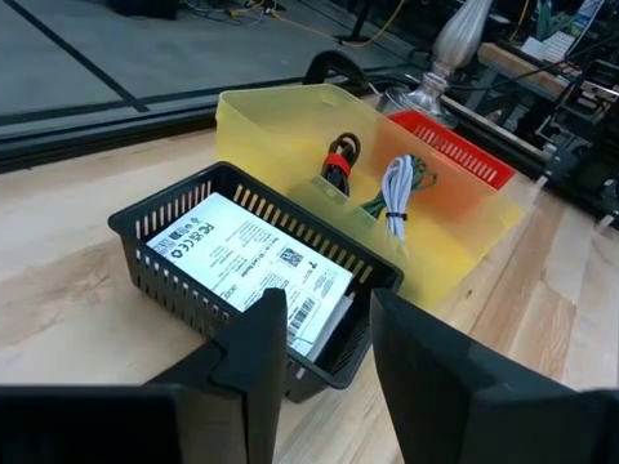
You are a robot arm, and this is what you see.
Distance the end effector must still advance to come level with the black slatted basket @ <167, 284>? [mm] Use a full sentence. -> The approach depth from the fingertips to the black slatted basket @ <167, 284> is about 113mm.
lateral offset of the black slatted basket @ <167, 284> from the gripper fingers? [mm] Use a full sentence. -> The horizontal offset in the image from the tool tip to the black slatted basket @ <167, 284> is 82mm left.
